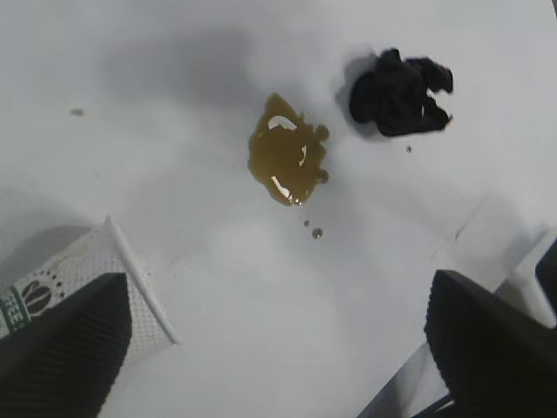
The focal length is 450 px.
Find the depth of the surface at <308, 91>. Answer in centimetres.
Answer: 39.3
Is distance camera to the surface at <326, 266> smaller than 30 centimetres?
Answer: Nope.
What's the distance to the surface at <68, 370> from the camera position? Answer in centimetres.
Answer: 9.0
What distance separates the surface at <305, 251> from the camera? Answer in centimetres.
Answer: 40.6
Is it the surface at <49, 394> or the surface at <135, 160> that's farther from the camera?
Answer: surface at <135, 160>
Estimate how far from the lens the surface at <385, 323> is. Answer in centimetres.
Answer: 45.9
